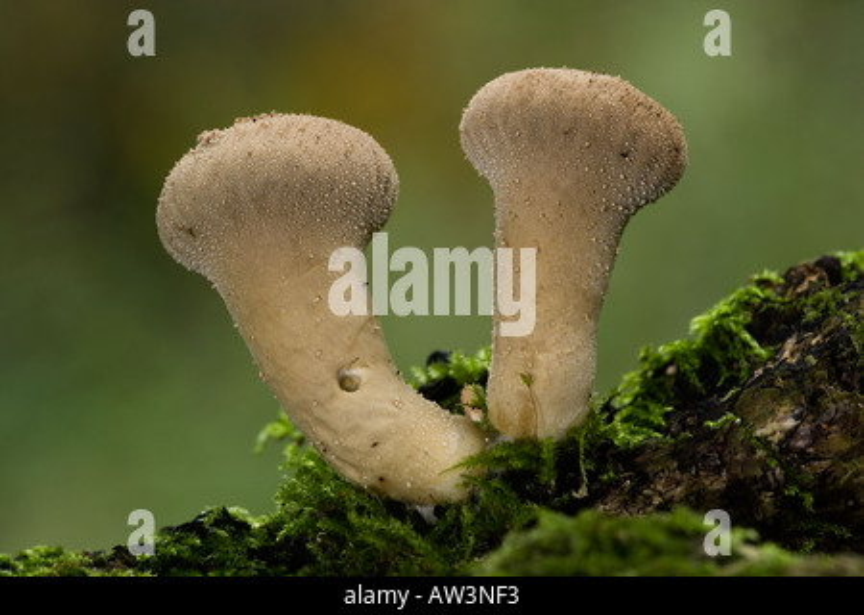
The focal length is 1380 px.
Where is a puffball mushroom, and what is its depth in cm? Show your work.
Pixel: (285, 287)
Edge pixels: (227, 129), (419, 502)
Span in pixels = √((419 - 227)² + (502 - 129)²) = 420 px
Real span ≈ 6.3 cm
Depth = focal length × real span / span in pixels = 1380 × 6.3 / 420 = 20.7 cm
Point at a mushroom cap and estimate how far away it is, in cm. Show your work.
Pixel: (275, 191)
Edge pixels: (158, 212), (394, 170)
Span in pixels = √((394 - 158)² + (212 - 170)²) = 240 px
Real span ≈ 3.6 cm
Depth = focal length × real span / span in pixels = 1380 × 3.6 / 240 = 20.7 cm
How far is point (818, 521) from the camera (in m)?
0.196
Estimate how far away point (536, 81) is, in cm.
20.3
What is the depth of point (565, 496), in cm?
20.5
